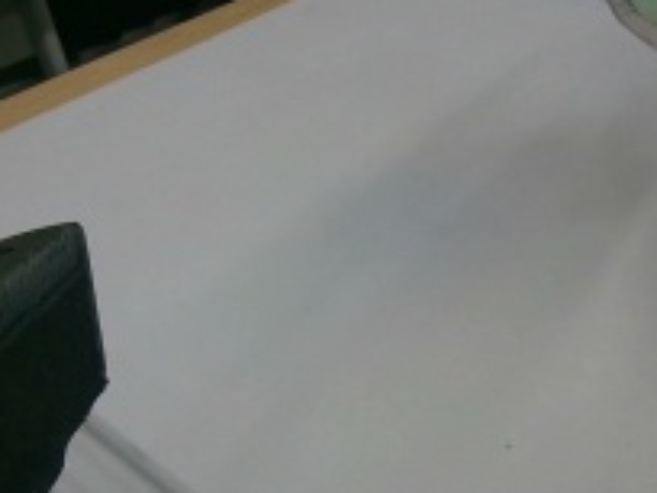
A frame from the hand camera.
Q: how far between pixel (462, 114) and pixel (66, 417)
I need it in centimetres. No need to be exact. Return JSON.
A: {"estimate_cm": 36}
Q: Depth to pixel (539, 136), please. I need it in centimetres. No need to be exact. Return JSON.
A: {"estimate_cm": 38}
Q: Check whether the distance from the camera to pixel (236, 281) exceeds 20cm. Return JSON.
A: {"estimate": true}
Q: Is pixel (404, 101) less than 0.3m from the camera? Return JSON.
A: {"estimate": false}
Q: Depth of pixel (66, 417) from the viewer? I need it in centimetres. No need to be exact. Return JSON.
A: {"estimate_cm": 8}
